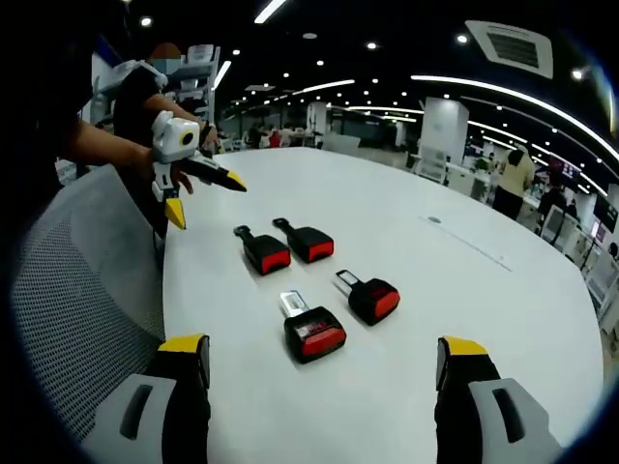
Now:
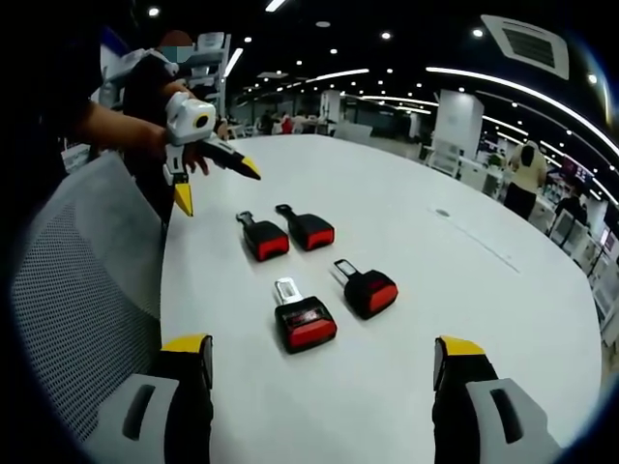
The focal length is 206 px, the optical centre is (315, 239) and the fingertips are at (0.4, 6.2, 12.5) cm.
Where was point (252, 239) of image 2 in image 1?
[254, 253]
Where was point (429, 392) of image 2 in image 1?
[431, 394]
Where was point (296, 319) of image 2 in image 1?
[307, 329]
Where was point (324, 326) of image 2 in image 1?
[334, 334]
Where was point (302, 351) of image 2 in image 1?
[313, 360]
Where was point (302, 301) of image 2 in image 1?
[310, 311]
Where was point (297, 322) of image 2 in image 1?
[308, 332]
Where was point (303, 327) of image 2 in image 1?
[314, 336]
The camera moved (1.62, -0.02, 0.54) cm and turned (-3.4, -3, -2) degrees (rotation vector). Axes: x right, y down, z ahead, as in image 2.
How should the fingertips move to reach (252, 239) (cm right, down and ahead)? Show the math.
Match in image 1: (254, 253)
Lens distortion: small
Corrected for the turn = (254, 253) rotated by (3.4, 3, 2) degrees = (265, 239)
Shift in x = 265 - 252 = 13 px
Pixels from centre = 265 - 315 = -50 px
Depth = (focal length × move right - pixels from centre × move ahead) / shift = (206 × 1.62 - (-50) × 0.54) / 13 = (333.72 - (-27)) / 13 = 360.72 / 13 = 27.7 cm
Right of the camera ≈ -8.7 cm
Down from the camera ≈ 0.0 cm
Offset = (right, down, depth) - fingertips = (-8.7, 0.0, 27.7) - (0.4, 6.2, 12.5) = (-9.1, -6.2, 15.2) cm
Between the fingers? no
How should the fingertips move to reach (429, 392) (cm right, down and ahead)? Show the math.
Match in image 1: (431, 394)
Lens distortion: too large to triangulate
Depth by eye ≈ 13.2 cm
Right of the camera ≈ 11.0 cm
Down from the camera ≈ 14.7 cm
Offset = (right, down, depth) - fingertips = (11.0, 14.7, 13.2) - (0.4, 6.2, 12.5) = (10.6, 8.5, 0.7) cm
Between the fingers? no
